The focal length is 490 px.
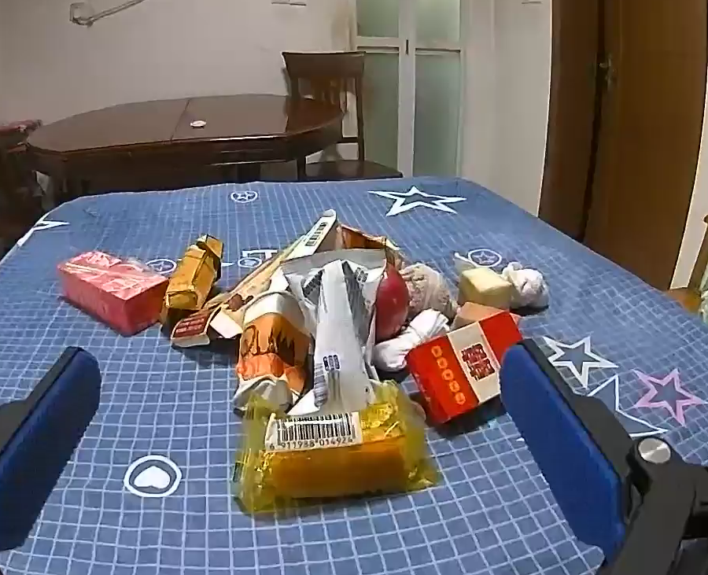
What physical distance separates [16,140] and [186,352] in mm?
1986

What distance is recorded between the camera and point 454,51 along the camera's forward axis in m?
2.463

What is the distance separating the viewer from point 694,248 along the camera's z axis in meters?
1.427

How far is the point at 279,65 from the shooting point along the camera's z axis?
85.33 inches

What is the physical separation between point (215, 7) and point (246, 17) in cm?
16.4

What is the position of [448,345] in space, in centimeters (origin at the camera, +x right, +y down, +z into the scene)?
(6.4, 4.0, 32.3)

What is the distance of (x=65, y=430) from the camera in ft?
0.299

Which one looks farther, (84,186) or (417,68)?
(417,68)

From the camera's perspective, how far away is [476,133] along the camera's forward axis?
265.1 cm

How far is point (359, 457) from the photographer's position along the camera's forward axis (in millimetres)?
251

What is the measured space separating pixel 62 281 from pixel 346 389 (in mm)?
328

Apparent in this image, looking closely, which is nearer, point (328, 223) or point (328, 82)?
point (328, 223)

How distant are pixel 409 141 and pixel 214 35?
1.219 meters

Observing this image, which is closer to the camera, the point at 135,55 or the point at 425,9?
the point at 135,55

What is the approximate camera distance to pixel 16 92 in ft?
5.908

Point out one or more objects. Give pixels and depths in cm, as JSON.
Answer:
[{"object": "yellow wrapper", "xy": [334, 446], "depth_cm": 24.9}, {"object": "red box", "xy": [110, 290], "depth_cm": 39.5}]

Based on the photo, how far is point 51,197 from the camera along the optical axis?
1.744 m

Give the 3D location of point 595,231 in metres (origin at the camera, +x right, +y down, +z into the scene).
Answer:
(1.273, -0.252, 2.312)
